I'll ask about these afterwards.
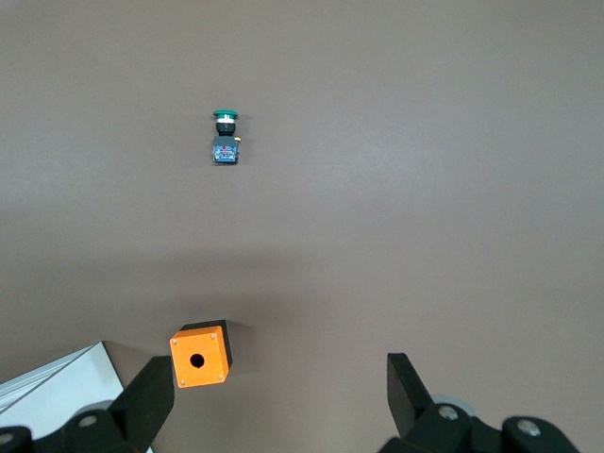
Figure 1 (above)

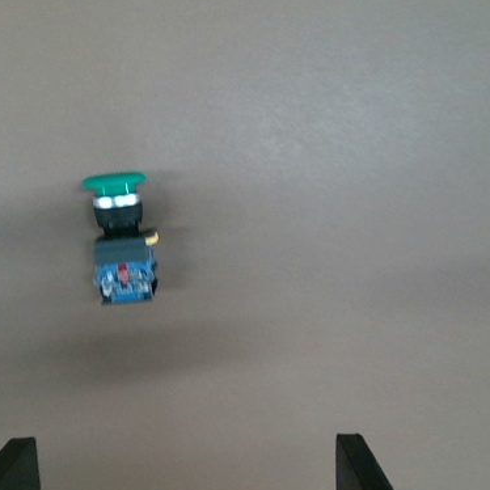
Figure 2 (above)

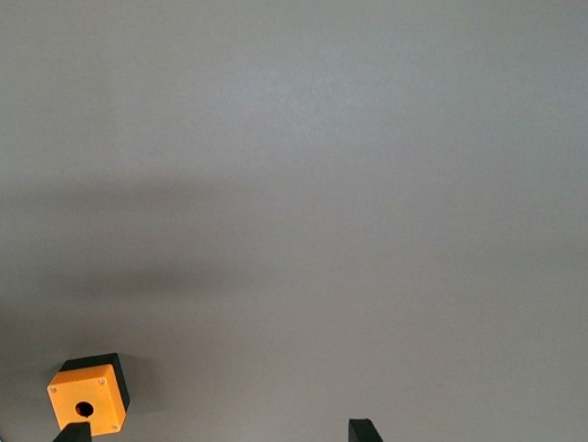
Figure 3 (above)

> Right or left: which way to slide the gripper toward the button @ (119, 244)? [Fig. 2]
Left
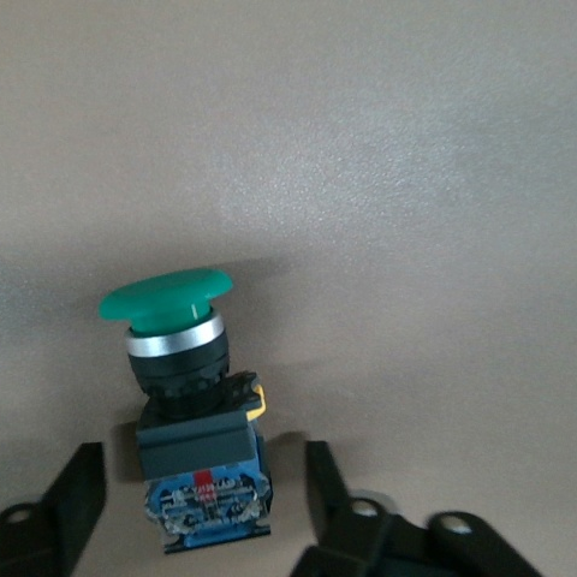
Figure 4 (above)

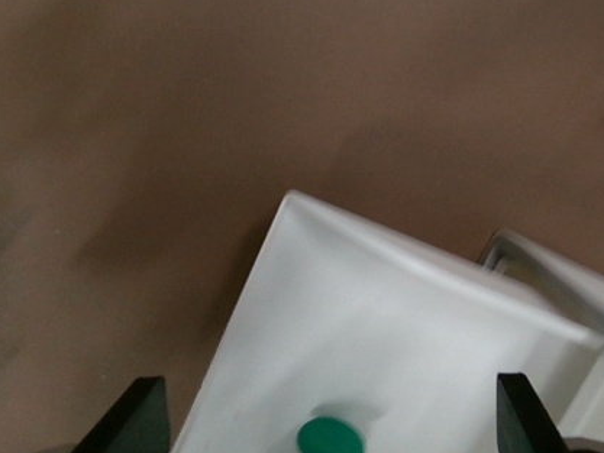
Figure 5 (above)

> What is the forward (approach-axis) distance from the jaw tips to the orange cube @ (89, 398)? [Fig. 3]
About 34 cm
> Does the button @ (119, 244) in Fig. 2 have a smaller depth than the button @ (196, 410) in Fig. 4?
No
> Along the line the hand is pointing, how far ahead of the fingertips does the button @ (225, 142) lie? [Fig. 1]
About 40 cm
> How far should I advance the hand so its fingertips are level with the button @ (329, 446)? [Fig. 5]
About 13 cm
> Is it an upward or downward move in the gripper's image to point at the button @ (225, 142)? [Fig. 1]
Up
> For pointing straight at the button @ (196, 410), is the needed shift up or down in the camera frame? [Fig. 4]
Up
